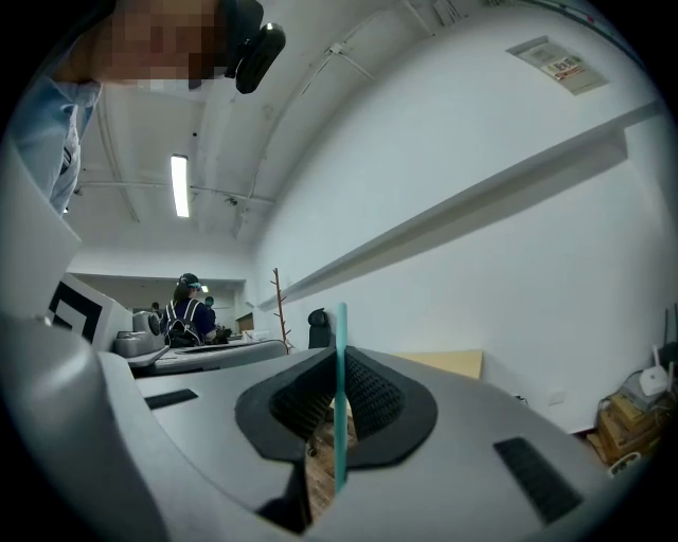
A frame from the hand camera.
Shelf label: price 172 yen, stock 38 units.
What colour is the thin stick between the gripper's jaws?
It is teal.

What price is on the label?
172 yen

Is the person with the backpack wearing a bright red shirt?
No, that person's shirt is dark blue.

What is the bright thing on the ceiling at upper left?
A light fixture.

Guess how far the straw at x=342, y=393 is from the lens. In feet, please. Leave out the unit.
0.3

